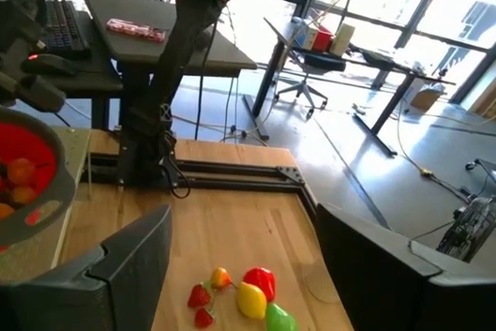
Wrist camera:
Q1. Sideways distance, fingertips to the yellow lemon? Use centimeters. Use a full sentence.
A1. Taken left-right from the claw, the yellow lemon is located 3.6 cm right.

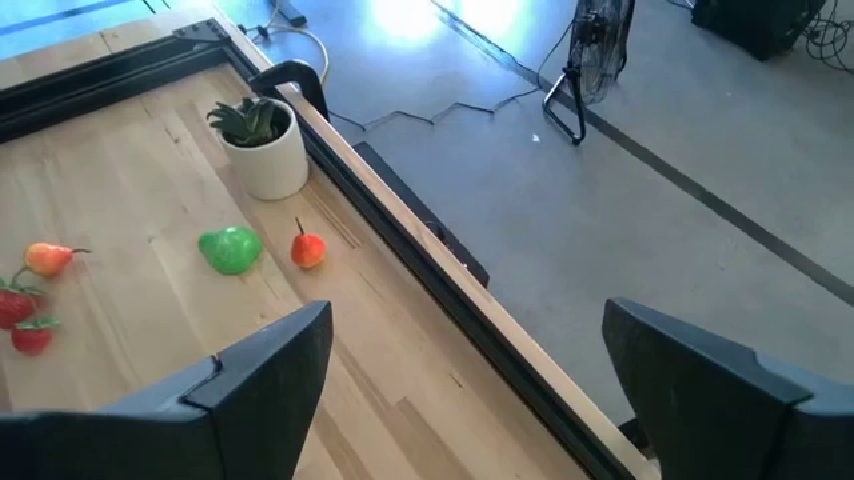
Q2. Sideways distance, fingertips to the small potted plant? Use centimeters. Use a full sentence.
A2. Taken left-right from the claw, the small potted plant is located 18.3 cm left.

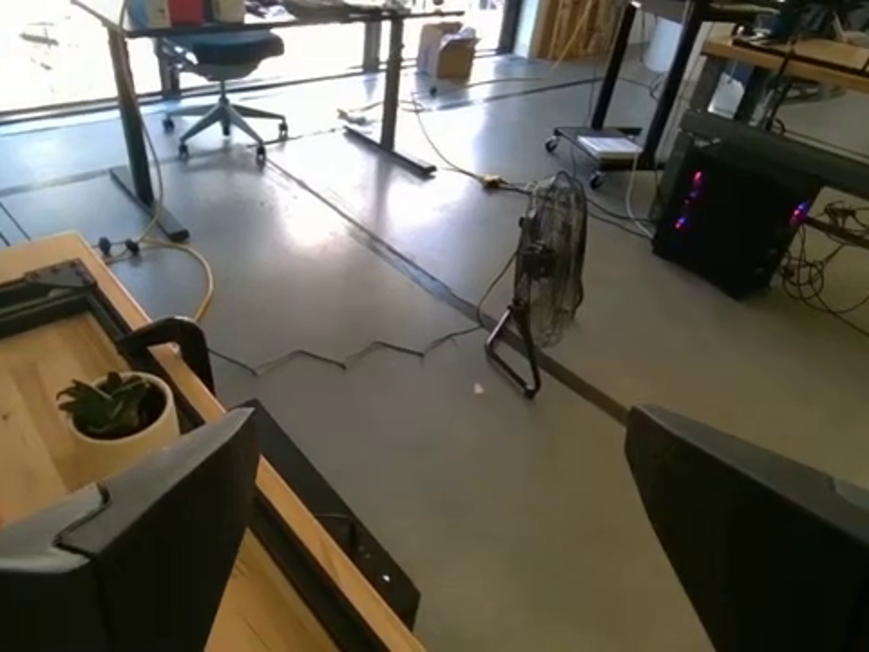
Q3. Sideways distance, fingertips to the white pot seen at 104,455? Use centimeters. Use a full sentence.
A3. Taken left-right from the claw, the white pot is located 22.4 cm left.

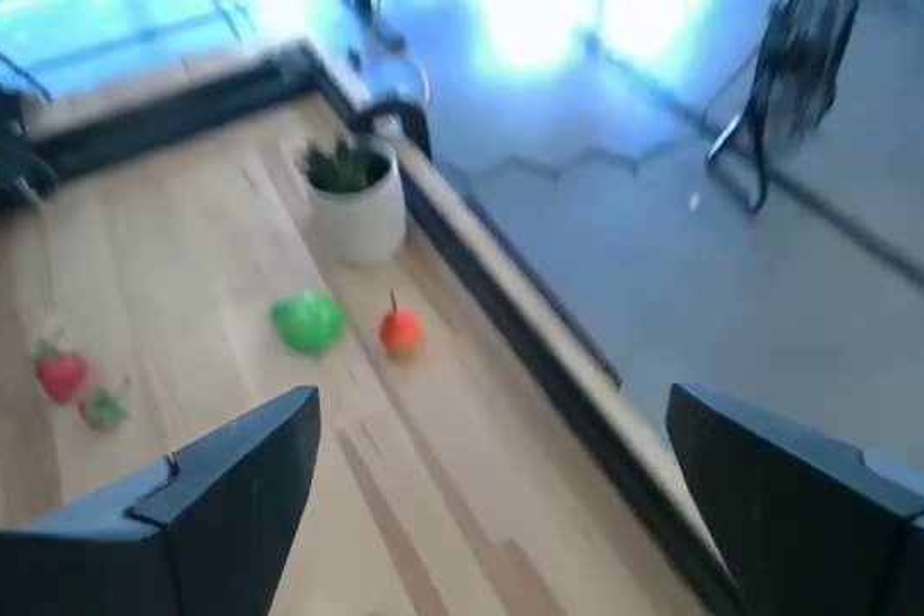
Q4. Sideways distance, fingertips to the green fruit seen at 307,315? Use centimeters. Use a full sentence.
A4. Taken left-right from the claw, the green fruit seen at 307,315 is located 12.1 cm left.

